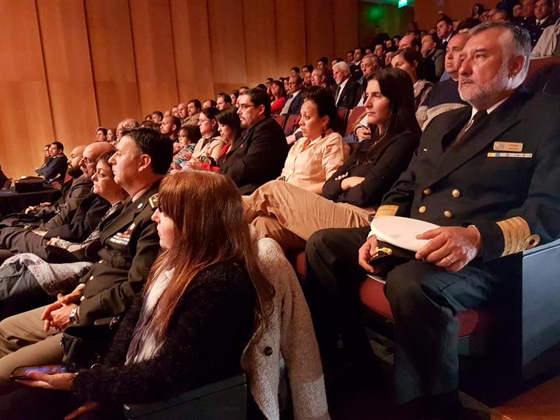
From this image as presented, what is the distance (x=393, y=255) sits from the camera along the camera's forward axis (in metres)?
1.29

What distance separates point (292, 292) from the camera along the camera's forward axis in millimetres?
1073

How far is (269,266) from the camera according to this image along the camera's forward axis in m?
1.04

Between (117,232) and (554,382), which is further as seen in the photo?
(117,232)

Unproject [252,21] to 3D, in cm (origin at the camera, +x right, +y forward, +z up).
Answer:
(-54, 889, 372)

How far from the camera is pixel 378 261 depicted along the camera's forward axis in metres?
1.32

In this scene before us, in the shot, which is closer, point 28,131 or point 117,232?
point 117,232

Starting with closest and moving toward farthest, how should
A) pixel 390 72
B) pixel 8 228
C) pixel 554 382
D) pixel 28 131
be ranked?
pixel 554 382
pixel 390 72
pixel 8 228
pixel 28 131

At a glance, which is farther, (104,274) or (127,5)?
(127,5)

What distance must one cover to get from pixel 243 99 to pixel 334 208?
1330 millimetres

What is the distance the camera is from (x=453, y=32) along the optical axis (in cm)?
528

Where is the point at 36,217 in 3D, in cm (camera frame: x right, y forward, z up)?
(-171, 316, -5)

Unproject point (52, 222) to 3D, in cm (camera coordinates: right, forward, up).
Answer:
(-131, 260, -7)

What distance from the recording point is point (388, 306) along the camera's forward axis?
129cm

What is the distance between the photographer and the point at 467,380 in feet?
4.69

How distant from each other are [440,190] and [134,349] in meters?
1.00

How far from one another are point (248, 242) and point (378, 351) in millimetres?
1052

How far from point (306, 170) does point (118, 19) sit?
273 inches

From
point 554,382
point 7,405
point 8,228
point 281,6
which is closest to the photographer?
point 7,405

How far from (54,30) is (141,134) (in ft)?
23.0

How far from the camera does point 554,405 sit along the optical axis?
4.09ft

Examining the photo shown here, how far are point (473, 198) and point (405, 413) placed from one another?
0.70m

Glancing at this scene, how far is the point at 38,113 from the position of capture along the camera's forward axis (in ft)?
24.5
